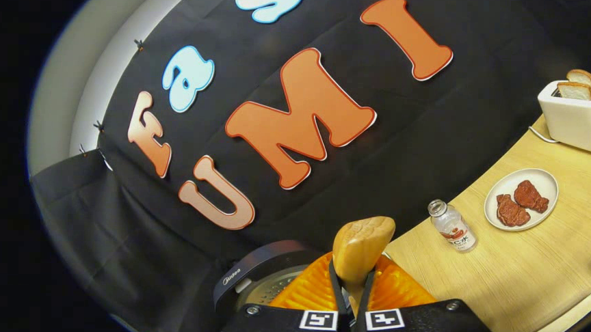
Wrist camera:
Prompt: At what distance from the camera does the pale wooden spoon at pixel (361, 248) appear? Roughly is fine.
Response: around 0.10m

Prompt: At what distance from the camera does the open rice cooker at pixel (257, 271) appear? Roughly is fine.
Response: around 0.22m

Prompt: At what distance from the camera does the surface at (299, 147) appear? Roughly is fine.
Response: around 0.62m

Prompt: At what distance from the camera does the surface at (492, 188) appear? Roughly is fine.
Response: around 0.41m

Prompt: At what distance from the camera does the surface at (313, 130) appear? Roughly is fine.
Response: around 0.60m

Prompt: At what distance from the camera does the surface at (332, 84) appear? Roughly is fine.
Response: around 0.55m

